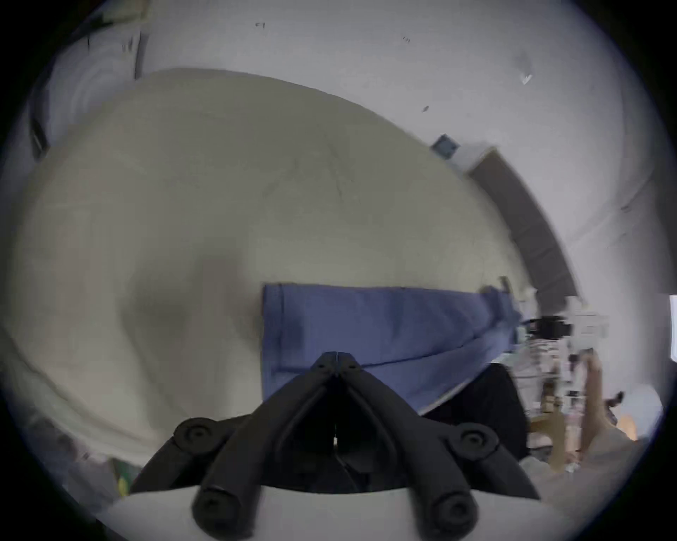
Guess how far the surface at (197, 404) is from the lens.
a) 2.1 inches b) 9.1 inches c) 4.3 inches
c
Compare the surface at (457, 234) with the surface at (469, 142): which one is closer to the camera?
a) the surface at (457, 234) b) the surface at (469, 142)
a
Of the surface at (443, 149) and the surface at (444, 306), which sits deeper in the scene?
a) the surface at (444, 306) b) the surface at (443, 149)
b
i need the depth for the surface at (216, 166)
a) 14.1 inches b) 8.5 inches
b
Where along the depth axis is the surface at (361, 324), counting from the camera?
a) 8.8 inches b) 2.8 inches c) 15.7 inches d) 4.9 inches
a
